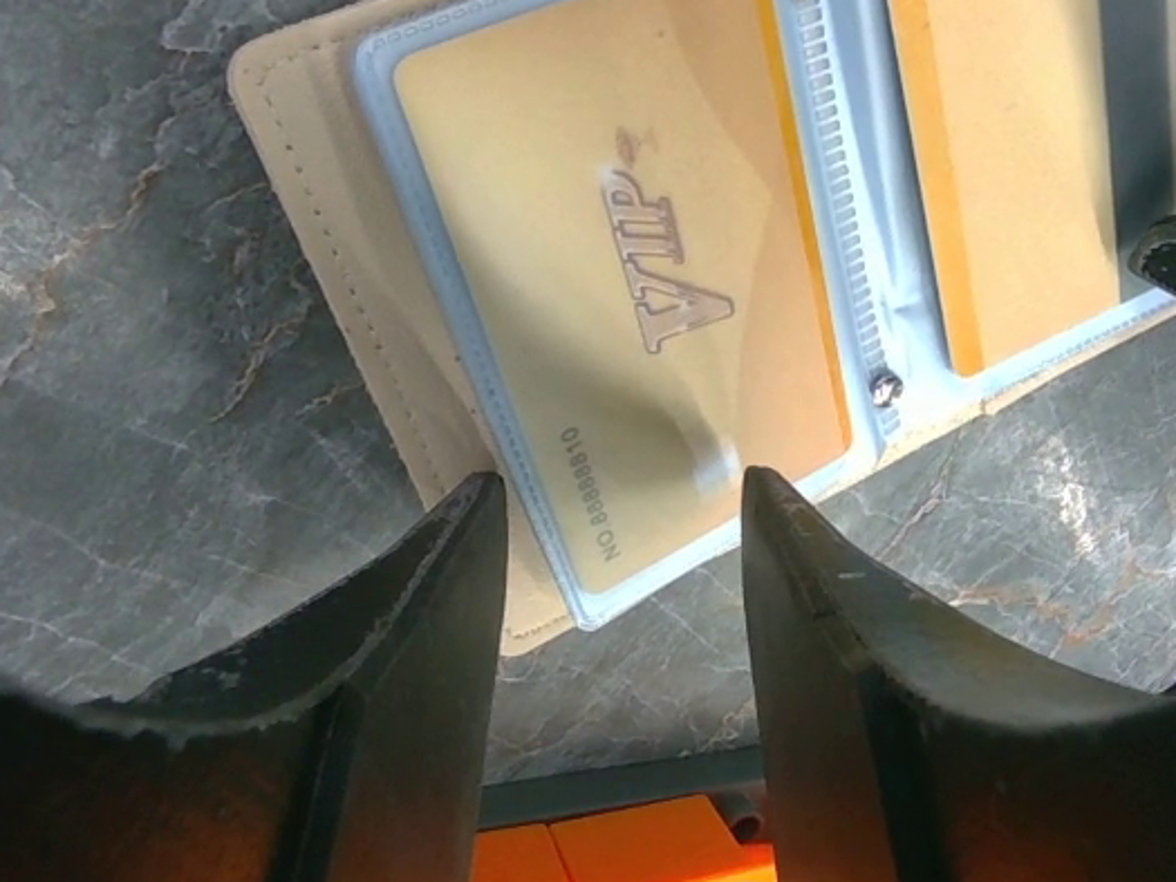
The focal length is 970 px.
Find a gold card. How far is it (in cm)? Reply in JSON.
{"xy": [601, 122], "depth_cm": 13.1}
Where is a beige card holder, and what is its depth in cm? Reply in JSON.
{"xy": [292, 72], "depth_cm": 12.1}
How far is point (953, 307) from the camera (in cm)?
16.5
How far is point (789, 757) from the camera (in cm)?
10.1
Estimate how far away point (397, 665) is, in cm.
7.9
